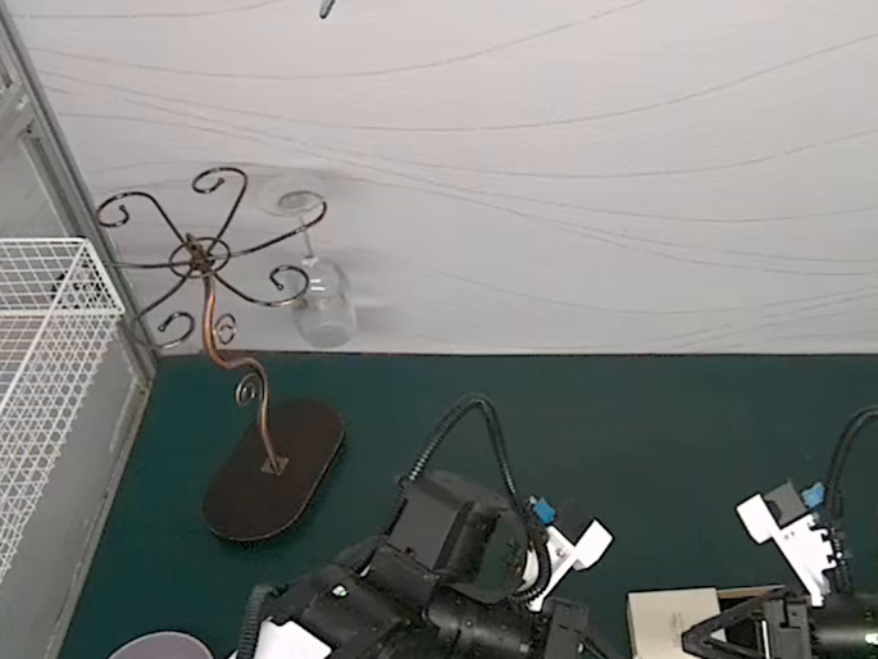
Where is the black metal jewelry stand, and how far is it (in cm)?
(251, 501), 107.3 cm
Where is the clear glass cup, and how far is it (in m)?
(323, 312), 1.017 m
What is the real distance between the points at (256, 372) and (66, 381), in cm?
27.9
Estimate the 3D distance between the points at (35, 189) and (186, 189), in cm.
20.7
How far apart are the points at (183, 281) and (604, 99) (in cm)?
47.0
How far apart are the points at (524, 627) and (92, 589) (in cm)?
61.9
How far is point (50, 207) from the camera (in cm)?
103.8
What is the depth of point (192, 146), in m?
1.016
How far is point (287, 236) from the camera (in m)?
0.892
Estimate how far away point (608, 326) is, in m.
1.211
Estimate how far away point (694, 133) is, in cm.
101.1
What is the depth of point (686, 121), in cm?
101.5
